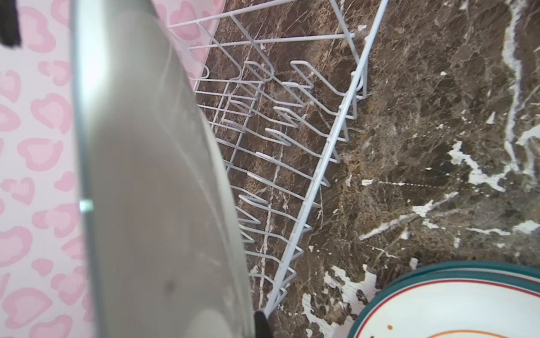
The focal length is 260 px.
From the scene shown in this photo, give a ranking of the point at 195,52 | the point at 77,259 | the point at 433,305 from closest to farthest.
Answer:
the point at 433,305
the point at 77,259
the point at 195,52

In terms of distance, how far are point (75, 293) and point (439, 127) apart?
0.659 m

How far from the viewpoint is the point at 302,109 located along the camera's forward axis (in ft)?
1.256

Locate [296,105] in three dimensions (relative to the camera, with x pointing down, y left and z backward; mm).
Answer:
(-84, -34, -384)

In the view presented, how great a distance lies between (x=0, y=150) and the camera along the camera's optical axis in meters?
0.370

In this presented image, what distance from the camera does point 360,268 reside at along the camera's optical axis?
28.6 centimetres

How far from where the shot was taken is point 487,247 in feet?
0.776

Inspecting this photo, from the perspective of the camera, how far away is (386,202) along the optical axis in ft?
0.946

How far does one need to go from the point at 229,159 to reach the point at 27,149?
0.346 m

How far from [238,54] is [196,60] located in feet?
0.468

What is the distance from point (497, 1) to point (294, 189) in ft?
0.849

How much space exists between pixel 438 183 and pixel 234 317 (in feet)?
0.855

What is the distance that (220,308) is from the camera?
2.39 inches

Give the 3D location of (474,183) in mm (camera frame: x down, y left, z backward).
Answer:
(12, -174, -252)

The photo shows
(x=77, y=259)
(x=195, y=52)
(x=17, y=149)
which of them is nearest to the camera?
(x=17, y=149)

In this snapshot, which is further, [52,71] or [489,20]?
[52,71]

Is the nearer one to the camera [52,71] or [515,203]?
[515,203]

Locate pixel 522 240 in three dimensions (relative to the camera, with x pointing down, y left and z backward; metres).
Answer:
(0.051, -0.190, -0.227)

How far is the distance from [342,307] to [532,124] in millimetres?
221

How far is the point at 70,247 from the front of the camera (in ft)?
1.524

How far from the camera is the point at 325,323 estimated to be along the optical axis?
0.291 meters

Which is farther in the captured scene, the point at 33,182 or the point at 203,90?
the point at 203,90

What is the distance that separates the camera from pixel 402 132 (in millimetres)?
296
